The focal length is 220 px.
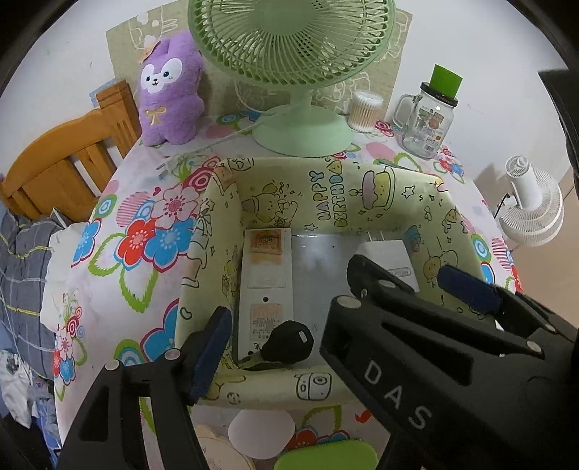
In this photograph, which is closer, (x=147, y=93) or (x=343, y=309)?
(x=343, y=309)

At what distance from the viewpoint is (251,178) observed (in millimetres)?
165

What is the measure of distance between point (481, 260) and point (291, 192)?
0.291 metres

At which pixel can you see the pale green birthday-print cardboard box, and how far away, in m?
[366,188], 0.174 m

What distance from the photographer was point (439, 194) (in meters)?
0.162

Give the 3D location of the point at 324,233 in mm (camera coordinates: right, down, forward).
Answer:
(33, -20, 221)

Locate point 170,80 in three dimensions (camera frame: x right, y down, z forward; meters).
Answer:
(-0.198, -0.282, 0.239)

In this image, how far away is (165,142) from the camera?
340mm

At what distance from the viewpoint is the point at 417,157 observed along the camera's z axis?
13.63 inches

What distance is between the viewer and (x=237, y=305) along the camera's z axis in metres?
0.178

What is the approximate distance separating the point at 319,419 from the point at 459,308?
5.75 inches

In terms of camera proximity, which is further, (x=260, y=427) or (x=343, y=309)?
(x=260, y=427)

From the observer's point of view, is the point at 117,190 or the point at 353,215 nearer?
the point at 353,215

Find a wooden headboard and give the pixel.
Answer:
(62, 163)

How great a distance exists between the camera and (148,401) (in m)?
0.144

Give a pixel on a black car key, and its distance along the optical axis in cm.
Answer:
[290,342], 15.0 cm

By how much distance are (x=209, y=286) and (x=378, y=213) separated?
0.526ft

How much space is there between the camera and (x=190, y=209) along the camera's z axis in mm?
254

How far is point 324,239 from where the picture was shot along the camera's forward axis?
22.4cm

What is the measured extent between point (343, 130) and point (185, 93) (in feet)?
0.919
